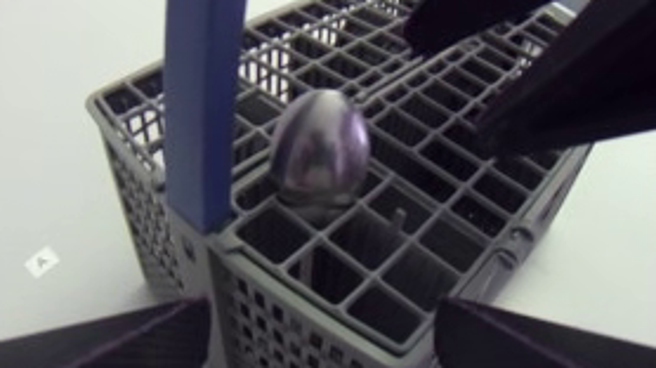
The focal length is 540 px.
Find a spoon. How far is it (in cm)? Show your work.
Position in the image: (322, 149)
Edges: (318, 90), (318, 208)
Apparent size = 208 - 90 = 118 px
Actual size ~ 3.4 cm
Distance from the camera = focal length * actual size / apparent size = 540 * 3.4 / 118 = 15.6 cm
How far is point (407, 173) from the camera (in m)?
0.176
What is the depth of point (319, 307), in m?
0.134
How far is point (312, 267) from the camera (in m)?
0.148
